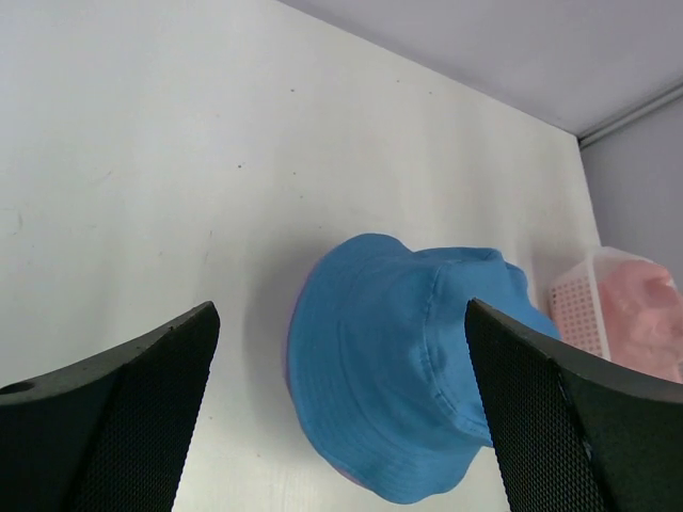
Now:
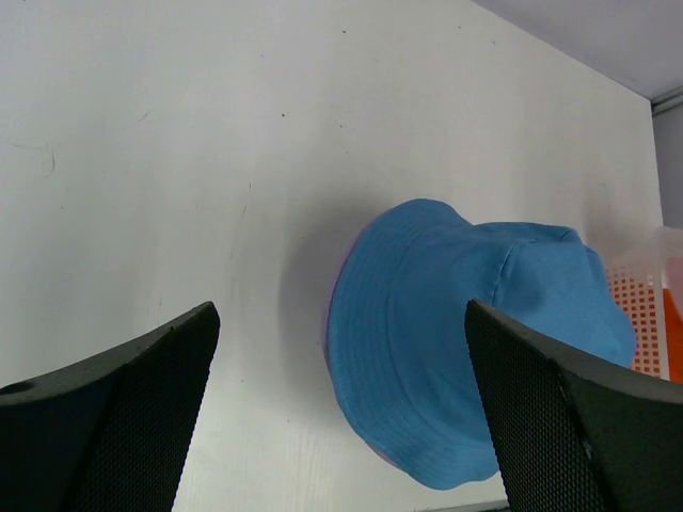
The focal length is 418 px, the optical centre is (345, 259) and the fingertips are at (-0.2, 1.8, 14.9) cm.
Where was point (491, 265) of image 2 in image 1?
[424, 284]
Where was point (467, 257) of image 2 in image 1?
[404, 280]
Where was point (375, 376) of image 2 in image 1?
[333, 397]
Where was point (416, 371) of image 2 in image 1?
[369, 388]
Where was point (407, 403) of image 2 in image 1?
[363, 420]
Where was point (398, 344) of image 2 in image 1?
[351, 364]
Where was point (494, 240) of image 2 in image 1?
[427, 263]
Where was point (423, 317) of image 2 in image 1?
[370, 337]
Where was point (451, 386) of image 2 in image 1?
[401, 398]
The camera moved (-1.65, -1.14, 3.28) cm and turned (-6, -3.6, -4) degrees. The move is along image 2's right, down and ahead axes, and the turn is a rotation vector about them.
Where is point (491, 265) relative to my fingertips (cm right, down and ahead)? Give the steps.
Same point in image 1: (424, 284)
Lens distortion: small
Corrected for the turn = (424, 284) rotated by (6, 3.6, 4) degrees = (451, 247)
Shift in x = 451 - 491 = -40 px
Pixels from centre = 451 - 345 = 106 px
Depth = (focal length · move right - pixels from centre · move ahead) / shift = (418 · (-1.65) - 106 · 3.28) / (-40) = (-689.7 - 347.68) / (-40) = -1037.38 / (-40) = 25.9 cm
Right of the camera = (x - centre x) · depth / focal length = (491 - 345) · 25.9 / 418 = 9.0 cm
Down from the camera = (y - centre y) · depth / focal length = (265 - 259) · 25.9 / 418 = 0.4 cm
Offset = (right, down, depth) - fingertips = (9.0, 0.4, 25.9) - (-0.2, 1.8, 14.9) = (9.2, -1.4, 11.0) cm
Between the fingers? no
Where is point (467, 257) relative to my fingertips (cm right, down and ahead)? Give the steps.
Same point in image 1: (404, 280)
Lens distortion: small
Corrected for the turn = (404, 280) rotated by (6, 3.6, 4) degrees = (431, 241)
Shift in x = 431 - 467 = -36 px
Pixels from centre = 431 - 345 = 86 px
Depth = (focal length · move right - pixels from centre · move ahead) / shift = (418 · (-1.65) - 86 · 3.28) / (-36) = (-689.7 - 282.08) / (-36) = -971.78 / (-36) = 27.0 cm
Right of the camera = (x - centre x) · depth / focal length = (467 - 345) · 27.0 / 418 = 7.9 cm
Down from the camera = (y - centre y) · depth / focal length = (257 - 259) · 27.0 / 418 = -0.1 cm
Offset = (right, down, depth) - fingertips = (7.9, -0.1, 27.0) - (-0.2, 1.8, 14.9) = (8.1, -1.9, 12.1) cm
Between the fingers? no
